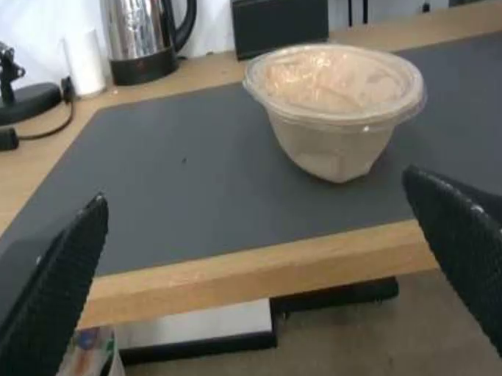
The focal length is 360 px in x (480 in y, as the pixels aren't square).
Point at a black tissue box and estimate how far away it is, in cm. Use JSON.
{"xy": [273, 20], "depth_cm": 73.5}
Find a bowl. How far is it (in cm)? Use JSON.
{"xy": [352, 123], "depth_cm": 26.1}
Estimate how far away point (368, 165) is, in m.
0.307
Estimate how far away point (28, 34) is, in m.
0.871
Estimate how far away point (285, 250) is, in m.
0.262
